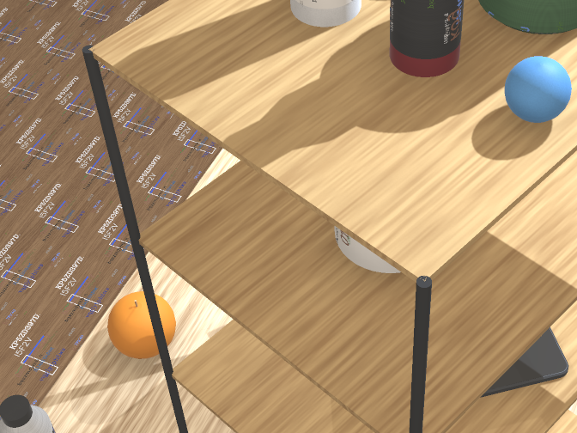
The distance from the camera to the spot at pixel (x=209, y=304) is 132.0 cm.
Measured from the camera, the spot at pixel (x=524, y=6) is 70.0 cm away.
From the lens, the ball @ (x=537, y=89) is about 63.5 cm away.
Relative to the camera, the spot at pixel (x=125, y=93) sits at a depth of 290.7 cm.
